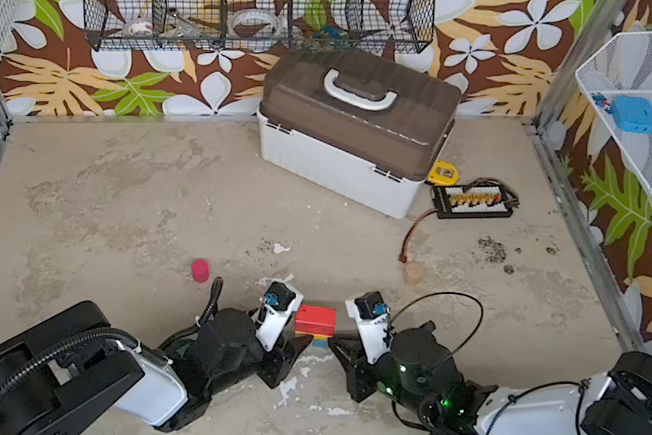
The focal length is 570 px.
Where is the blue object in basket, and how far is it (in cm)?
(635, 114), 87.2 cm
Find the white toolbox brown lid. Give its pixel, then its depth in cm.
(363, 128), 96.4 cm
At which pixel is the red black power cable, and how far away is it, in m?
(402, 257), 1.009 m
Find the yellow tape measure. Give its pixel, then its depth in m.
(444, 173), 1.112 m
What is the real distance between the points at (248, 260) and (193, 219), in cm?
14.0
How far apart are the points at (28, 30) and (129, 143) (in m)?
0.291
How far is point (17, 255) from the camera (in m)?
1.025
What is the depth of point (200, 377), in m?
0.708
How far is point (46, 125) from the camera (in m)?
1.244
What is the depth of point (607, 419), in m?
0.470
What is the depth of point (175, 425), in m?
0.685
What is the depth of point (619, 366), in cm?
51.0
